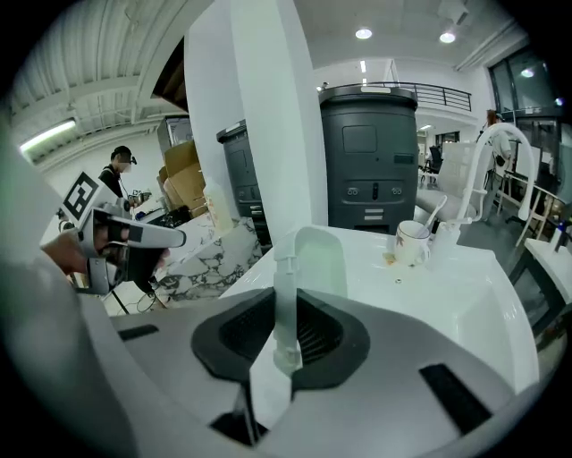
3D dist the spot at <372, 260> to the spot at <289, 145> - 16.1 inches
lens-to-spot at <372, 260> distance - 12.3 inches
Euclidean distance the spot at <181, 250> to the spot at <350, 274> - 34.8 inches
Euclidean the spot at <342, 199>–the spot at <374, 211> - 7.4 inches
